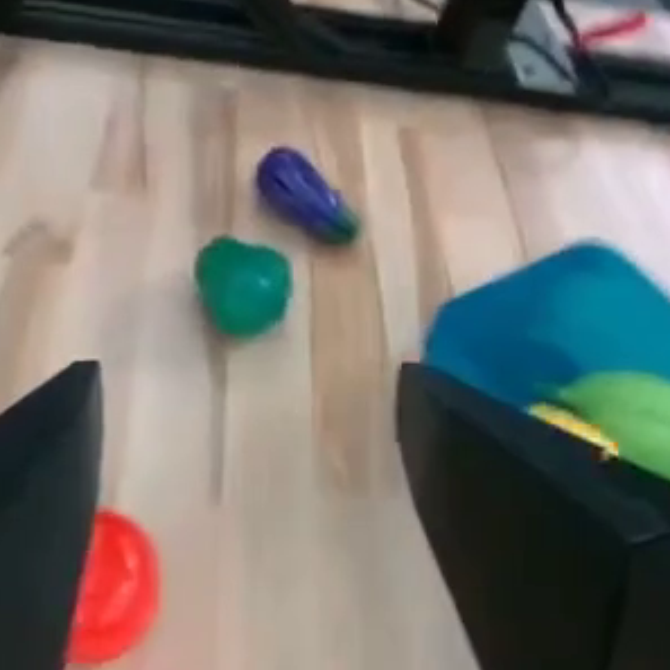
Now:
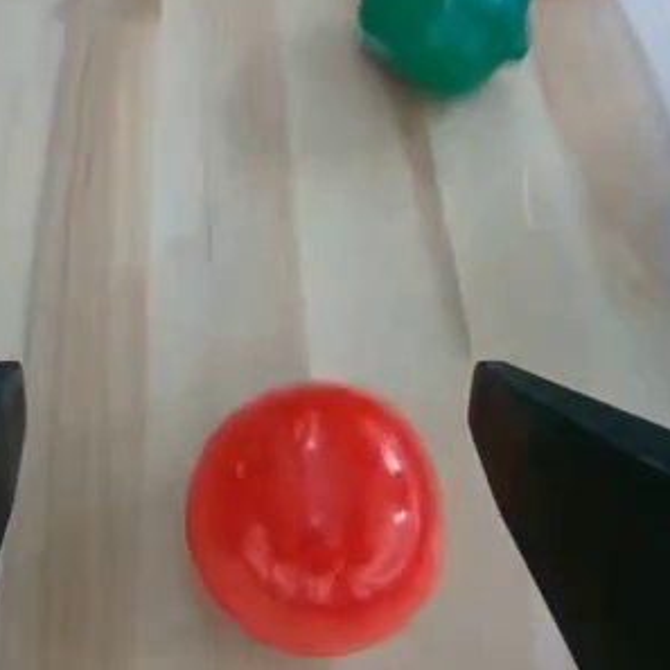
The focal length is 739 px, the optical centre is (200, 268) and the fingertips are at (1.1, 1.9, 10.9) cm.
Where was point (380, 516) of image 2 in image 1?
[117, 587]
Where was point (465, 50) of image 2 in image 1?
[245, 314]
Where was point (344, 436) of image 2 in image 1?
[108, 545]
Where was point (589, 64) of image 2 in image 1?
[345, 319]
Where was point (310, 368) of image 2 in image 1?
[118, 506]
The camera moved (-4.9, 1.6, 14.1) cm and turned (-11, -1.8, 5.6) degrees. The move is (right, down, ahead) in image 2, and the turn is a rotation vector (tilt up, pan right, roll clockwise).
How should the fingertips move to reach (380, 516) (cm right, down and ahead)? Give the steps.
Same point in image 1: (117, 587)
Lens distortion: small
Without the rotation = (117, 587) rotated by (11, 1.8, -5.6) degrees = (168, 434)
Parallax in x = 168 − 380 = -212 px
Pixels from centre = 168 − 200 = -32 px
Depth = (focal length × move right − pixels from centre × move ahead) / parallax = (739 × (-4.9) − (-32) × 14.1) / (-212) = (-3621.1 − (-451.2)) / (-212) = -3169.9 / (-212) = 15.0 cm
Right of the camera = (x − centre x) × depth / focal length = (380 − 200) × 15.0 / 739 = 3.7 cm
Down from the camera = (y − centre y) × depth / focal length = (516 − 268) × 15.0 / 739 = 5.0 cm
From the fingertips = (right, down, depth) − fingertips = (3.7, 5.0, 15.0) − (1.1, 1.9, 10.9) = (2.6, 3.1, 4.1) cm
Would the fingertips close on that exact spot? no
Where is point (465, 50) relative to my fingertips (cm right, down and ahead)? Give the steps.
Same point in image 1: (245, 314)
Lens distortion: small
Without the rotation = (245, 314) rotated by (11, 1.8, -5.6) degrees = (266, 166)
Parallax in x = 266 − 465 = -199 px
Pixels from centre = 266 − 200 = 66 px
Depth = (focal length × move right − pixels from centre × move ahead) / parallax = (739 × (-4.9) − 66 × 14.1) / (-199) = (-3621.1 − 930.6) / (-199) = -4551.7 / (-199) = 22.9 cm
Right of the camera = (x − centre x) × depth / focal length = (465 − 200) × 22.9 / 739 = 8.2 cm
Down from the camera = (y − centre y) × depth / focal length = (50 − 268) × 22.9 / 739 = -6.8 cm
From the fingertips = (right, down, depth) − fingertips = (8.2, -6.8, 22.9) − (1.1, 1.9, 10.9) = (7.1, -8.7, 12.0) cm
Would the fingertips close on that exact spot? no
